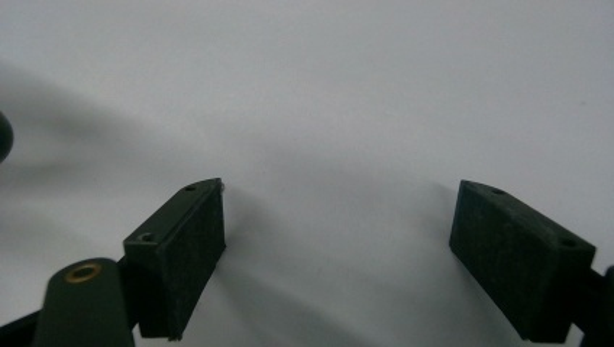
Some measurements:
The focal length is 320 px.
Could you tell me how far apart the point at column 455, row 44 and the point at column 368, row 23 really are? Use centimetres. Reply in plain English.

4.3 centimetres or so.

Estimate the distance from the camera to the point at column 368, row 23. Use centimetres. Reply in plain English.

Its depth is about 15.8 centimetres.

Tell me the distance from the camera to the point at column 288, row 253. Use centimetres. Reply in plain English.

The depth is 10.0 centimetres.

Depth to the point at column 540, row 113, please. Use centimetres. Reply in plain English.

That's 12.8 centimetres.

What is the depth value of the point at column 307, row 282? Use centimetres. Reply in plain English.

Looks like 9.6 centimetres.

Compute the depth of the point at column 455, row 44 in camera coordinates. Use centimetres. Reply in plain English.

It's 15.0 centimetres away.

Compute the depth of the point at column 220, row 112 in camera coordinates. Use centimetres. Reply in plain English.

Maybe 13.0 centimetres.

